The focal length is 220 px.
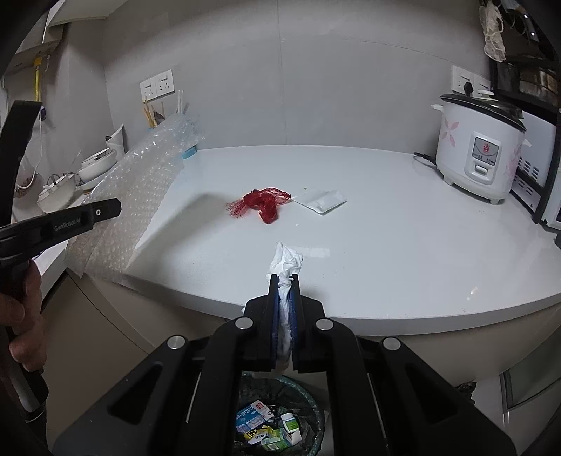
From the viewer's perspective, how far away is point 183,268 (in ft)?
0.798

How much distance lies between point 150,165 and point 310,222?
0.221 metres

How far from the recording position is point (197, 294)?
21.1 centimetres

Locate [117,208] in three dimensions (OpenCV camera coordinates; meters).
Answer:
(-0.168, -0.020, 0.167)

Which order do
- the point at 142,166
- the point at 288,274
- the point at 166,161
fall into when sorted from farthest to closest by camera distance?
1. the point at 166,161
2. the point at 142,166
3. the point at 288,274

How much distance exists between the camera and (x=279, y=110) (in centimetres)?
57.4

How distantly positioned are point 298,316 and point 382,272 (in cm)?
17.1

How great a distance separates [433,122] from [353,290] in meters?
0.605

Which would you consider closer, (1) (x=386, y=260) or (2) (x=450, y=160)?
(1) (x=386, y=260)

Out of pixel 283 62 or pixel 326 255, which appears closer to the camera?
pixel 326 255

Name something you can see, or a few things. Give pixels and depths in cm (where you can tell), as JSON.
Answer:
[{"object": "crumpled white tissue", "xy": [286, 261], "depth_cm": 13.5}, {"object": "red mesh bag", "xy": [261, 205]}, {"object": "counter", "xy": [403, 224], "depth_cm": 28.7}, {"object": "waste bin", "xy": [280, 417]}]

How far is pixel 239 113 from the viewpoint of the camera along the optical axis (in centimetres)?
59.7

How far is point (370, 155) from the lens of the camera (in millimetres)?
539

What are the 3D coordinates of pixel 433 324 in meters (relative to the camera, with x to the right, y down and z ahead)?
(0.156, 0.101, 0.172)

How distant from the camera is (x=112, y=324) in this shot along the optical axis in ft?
1.419

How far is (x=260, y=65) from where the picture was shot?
0.494 m

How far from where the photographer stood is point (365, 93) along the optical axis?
1.615 feet

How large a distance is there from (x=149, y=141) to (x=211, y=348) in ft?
0.737
